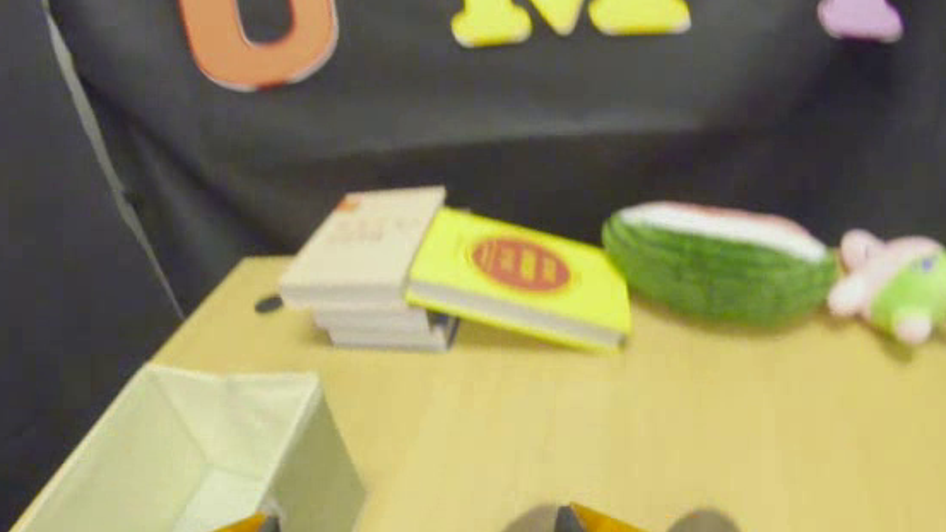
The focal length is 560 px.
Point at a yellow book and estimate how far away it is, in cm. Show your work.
Position in the image: (522, 277)
Endpoints: (417, 253), (629, 308)
Size in pixels = √((629 - 417)² + (308 - 253)²) = 219 px
Real size ≈ 25.9 cm
Depth = focal length × real size / size in pixels = 560 × 25.9 / 219 = 66.2 cm
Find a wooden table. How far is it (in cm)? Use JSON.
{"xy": [751, 423], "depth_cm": 46.8}
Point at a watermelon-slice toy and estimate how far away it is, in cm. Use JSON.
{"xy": [717, 262], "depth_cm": 55.5}
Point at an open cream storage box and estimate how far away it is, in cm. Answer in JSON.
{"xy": [189, 472], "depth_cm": 51.1}
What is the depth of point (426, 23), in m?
0.704
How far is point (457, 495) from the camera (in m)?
0.485
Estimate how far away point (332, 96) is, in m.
0.805
